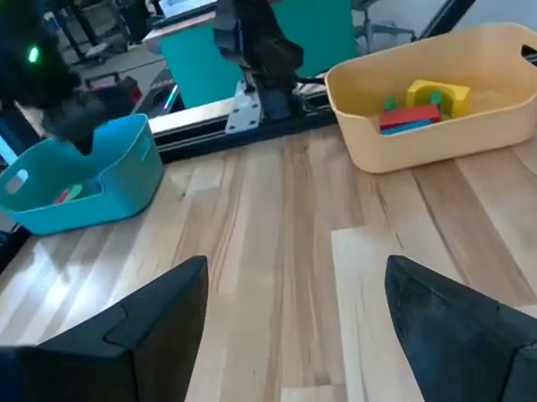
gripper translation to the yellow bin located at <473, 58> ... 8.8 in right, then 2.9 in up, then 14.1 in forward
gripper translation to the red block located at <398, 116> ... 5.2 in right, then 0.5 in up, then 12.7 in forward
